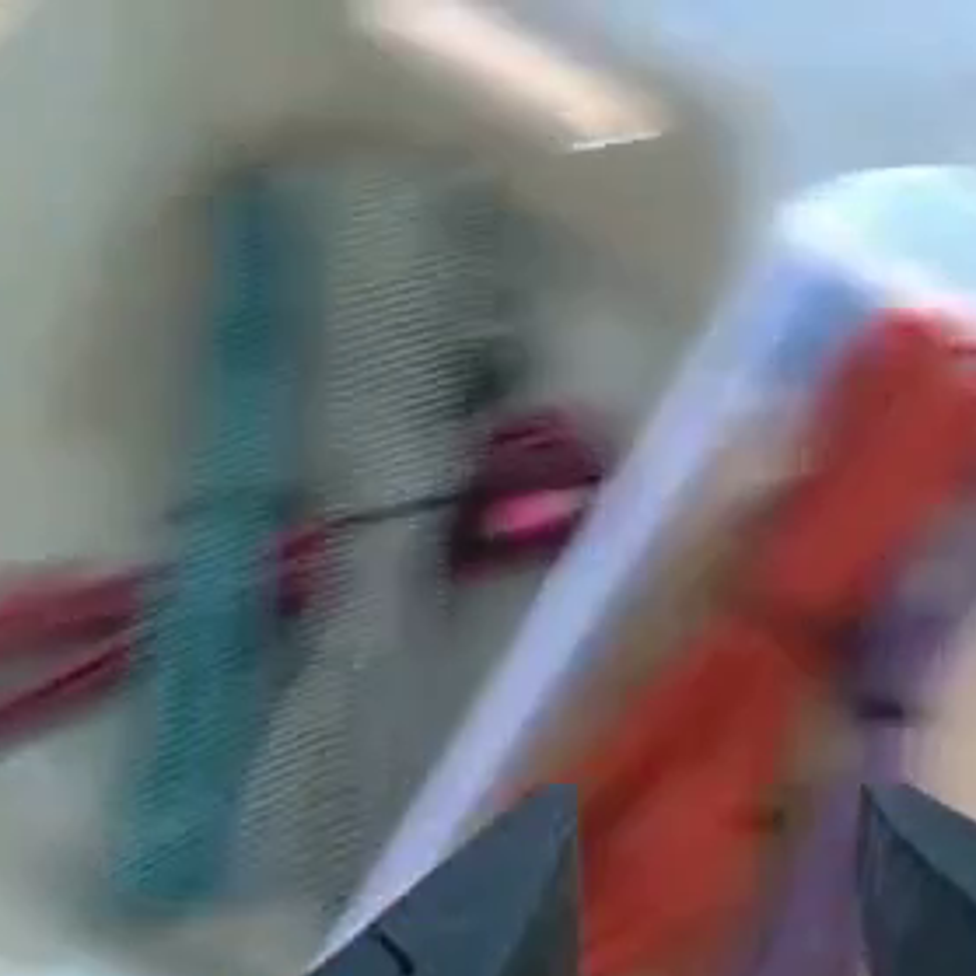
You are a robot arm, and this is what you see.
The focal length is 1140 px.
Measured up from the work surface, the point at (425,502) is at 1 inch.
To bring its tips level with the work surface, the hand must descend 6 inches.
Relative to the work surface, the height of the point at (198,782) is 1 inch.
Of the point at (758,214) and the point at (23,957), the point at (758,214) is higher.
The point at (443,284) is 1 inch above the work surface.
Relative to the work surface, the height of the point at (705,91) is 3 inches.
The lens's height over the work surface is 10 inches.
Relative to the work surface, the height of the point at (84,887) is 0 inches.
